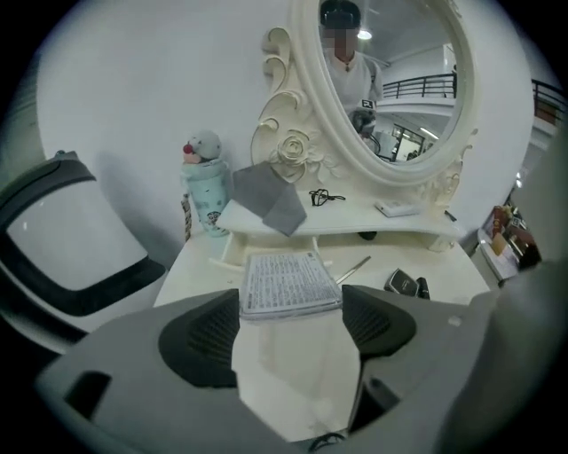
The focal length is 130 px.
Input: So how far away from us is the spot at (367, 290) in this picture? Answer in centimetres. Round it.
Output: 7 centimetres
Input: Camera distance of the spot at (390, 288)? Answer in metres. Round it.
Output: 0.21 metres
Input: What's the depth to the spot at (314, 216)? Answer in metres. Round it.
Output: 0.23 metres
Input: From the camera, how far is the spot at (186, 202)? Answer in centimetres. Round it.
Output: 23 centimetres
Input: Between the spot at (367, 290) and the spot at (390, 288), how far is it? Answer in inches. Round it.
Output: 9 inches
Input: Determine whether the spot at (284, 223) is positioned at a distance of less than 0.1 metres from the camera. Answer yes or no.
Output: No
